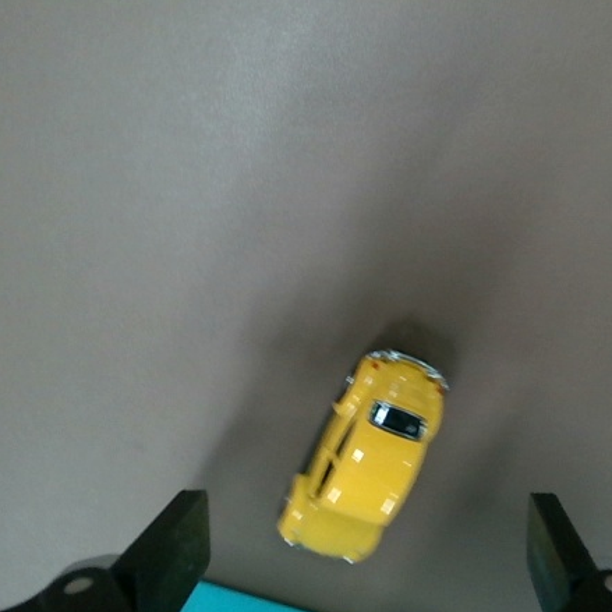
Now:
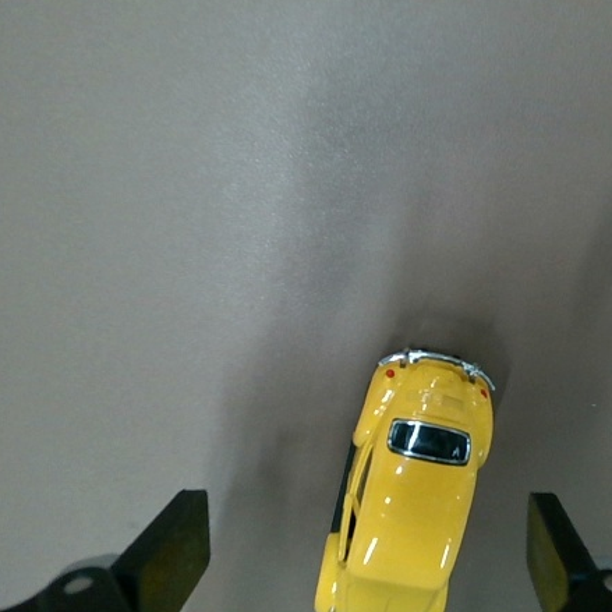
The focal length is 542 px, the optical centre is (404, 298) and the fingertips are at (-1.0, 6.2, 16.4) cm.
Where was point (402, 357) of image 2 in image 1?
[384, 354]
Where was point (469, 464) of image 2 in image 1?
[421, 440]
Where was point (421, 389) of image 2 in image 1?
[395, 381]
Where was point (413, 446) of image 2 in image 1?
[384, 422]
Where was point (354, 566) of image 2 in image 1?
[324, 502]
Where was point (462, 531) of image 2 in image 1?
[410, 488]
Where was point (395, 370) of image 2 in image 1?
[378, 363]
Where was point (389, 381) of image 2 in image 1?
[374, 371]
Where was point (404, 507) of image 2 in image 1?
[371, 465]
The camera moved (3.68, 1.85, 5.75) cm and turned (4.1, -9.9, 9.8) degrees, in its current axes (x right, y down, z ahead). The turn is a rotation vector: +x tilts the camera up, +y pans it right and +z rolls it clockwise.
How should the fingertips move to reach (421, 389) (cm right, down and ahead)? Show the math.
In image 1: (395, 381)
Lens distortion: small
Corrected for the turn = (395, 381) rotated by (-4.1, 9.9, -9.8) degrees = (508, 415)
Shift in x = 508 - 421 = 87 px
Pixels from centre = 508 - 404 = 104 px
Depth = (focal length * move right - pixels from centre * move ahead) / shift = (542 * 3.68 - 104 * 5.75) / 87 = (1994.56 - 598) / 87 = 1396.56 / 87 = 16.1 cm
Right of the camera = (x - centre x) * depth / focal length = (421 - 404) * 16.1 / 542 = 0.5 cm
Down from the camera = (y - centre y) * depth / focal length = (389 - 298) * 16.1 / 542 = 2.7 cm
From the fingertips = (right, down, depth) - fingertips = (0.5, 2.7, 16.1) - (-1.0, 6.2, 16.4) = (1.5, -3.5, -0.3) cm
Between the fingers? no
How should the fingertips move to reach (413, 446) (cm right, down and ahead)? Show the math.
In image 1: (384, 422)
Lens distortion: small
Corrected for the turn = (384, 422) rotated by (-4.1, 9.9, -9.8) degrees = (504, 459)
Shift in x = 504 - 413 = 91 px
Pixels from centre = 504 - 404 = 100 px
Depth = (focal length * move right - pixels from centre * move ahead) / shift = (542 * 3.68 - 100 * 5.75) / 91 = (1994.56 - 575) / 91 = 1419.56 / 91 = 15.6 cm
Right of the camera = (x - centre x) * depth / focal length = (413 - 404) * 15.6 / 542 = 0.3 cm
Down from the camera = (y - centre y) * depth / focal length = (446 - 298) * 15.6 / 542 = 4.3 cm
From the fingertips = (right, down, depth) - fingertips = (0.3, 4.3, 15.6) - (-1.0, 6.2, 16.4) = (1.3, -1.9, -0.8) cm
Between the fingers? no
